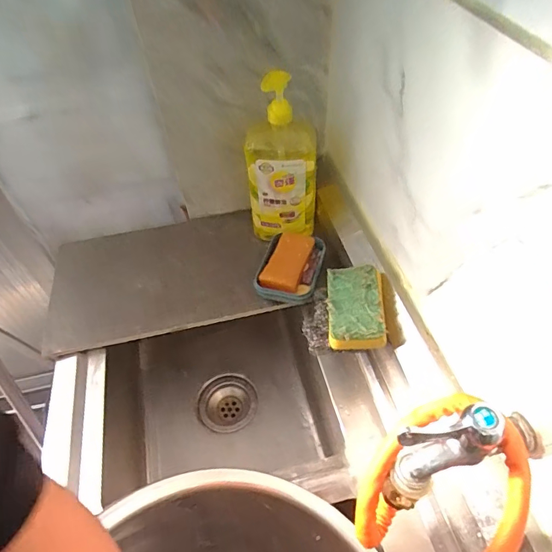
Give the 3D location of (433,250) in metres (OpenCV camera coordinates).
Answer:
(0.176, -0.029, 0.476)

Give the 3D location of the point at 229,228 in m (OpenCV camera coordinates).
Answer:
(-0.089, -0.091, 0.817)

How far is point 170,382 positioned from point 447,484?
1.664 ft

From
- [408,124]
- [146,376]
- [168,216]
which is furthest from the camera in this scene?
[168,216]

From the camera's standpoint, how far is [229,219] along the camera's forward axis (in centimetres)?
82.9

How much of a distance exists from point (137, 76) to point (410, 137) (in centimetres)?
50.1

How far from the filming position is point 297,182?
0.673 meters

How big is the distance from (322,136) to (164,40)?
1.027 ft

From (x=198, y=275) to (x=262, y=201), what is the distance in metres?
0.168

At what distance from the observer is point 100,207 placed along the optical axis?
3.351 feet

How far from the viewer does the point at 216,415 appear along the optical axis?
806 mm

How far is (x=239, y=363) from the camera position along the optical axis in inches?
34.24

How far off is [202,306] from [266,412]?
0.864 ft

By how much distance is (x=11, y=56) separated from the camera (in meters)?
0.691

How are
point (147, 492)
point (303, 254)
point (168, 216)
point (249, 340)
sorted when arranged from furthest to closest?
1. point (168, 216)
2. point (249, 340)
3. point (303, 254)
4. point (147, 492)

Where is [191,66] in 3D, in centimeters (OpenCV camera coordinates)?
(-12.7, -31.4, 63.7)

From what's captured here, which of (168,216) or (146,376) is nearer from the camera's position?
(146,376)

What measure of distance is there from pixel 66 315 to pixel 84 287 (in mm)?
65

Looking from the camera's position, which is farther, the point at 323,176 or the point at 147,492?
the point at 323,176

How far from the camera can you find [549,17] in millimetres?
287

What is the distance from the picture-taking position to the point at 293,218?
73.8 centimetres

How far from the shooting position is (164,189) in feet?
3.360

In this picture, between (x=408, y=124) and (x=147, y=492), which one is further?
(x=408, y=124)
